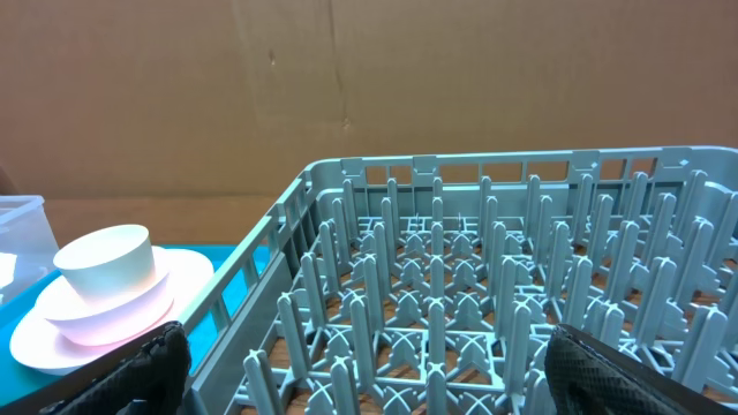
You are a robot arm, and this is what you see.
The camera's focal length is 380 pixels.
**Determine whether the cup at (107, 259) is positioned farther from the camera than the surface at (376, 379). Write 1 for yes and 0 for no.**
1

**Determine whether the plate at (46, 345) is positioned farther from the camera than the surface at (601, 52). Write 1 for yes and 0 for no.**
0

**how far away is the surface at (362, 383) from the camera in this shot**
Estimated at 27.8 cm.

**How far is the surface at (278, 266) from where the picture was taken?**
It's roughly 37.5 cm from the lens.

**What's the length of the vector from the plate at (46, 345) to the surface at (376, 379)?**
Around 31.1 cm, point to point.

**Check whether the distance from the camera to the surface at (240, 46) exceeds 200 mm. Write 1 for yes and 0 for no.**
1

